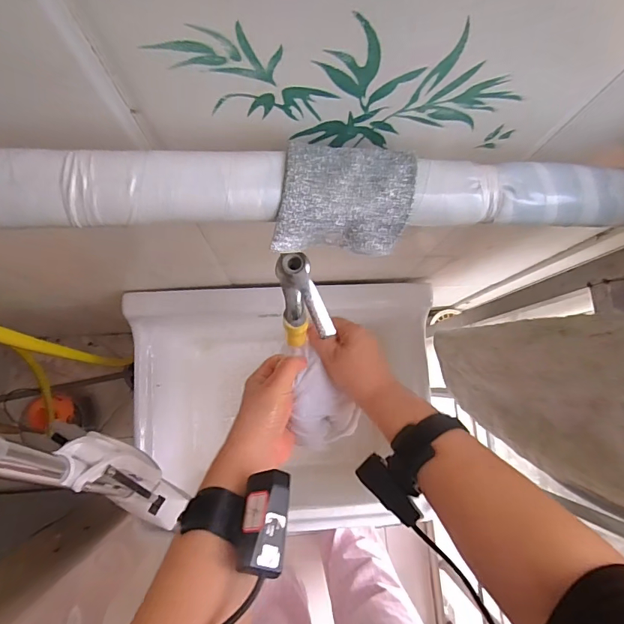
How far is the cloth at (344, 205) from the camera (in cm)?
29.1
